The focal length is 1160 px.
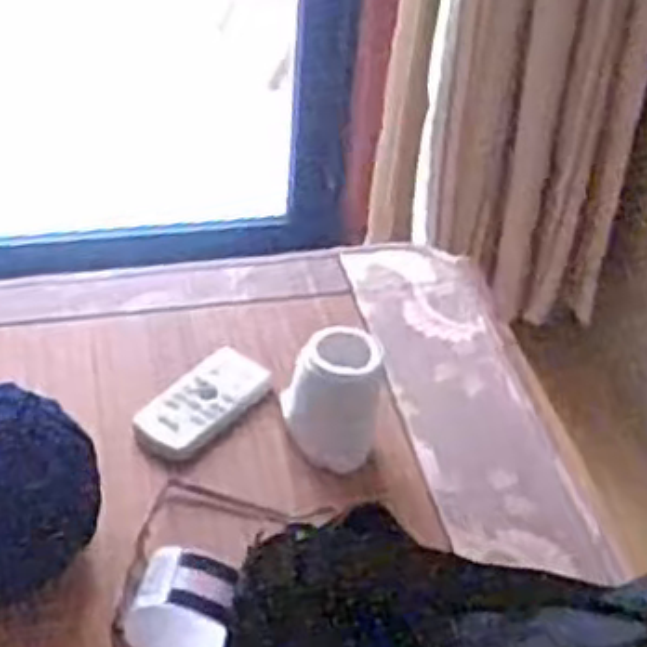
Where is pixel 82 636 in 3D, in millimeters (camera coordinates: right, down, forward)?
(-163, 210, 790)

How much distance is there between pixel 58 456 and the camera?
0.829 meters

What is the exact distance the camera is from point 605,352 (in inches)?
63.47

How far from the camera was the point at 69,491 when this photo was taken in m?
0.830

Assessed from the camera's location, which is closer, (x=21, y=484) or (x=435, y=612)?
(x=435, y=612)

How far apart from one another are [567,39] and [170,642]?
3.001 feet

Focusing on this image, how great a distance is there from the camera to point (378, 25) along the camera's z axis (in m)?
1.528

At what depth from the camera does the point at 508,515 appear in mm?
901

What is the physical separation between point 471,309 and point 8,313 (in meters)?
0.416

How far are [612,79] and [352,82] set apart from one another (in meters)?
0.355

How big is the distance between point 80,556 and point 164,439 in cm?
12.7

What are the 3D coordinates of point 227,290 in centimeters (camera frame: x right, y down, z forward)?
(-9.0, -3.1, 107.8)

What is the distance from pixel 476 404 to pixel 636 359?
65.6 centimetres

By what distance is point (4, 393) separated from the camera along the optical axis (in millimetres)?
819

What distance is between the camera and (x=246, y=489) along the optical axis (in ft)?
2.930

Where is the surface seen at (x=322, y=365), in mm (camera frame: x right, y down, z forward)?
(-2, 31, 890)

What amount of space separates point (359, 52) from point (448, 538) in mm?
861

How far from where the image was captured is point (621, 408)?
1.604 metres

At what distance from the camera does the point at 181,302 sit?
107.2cm
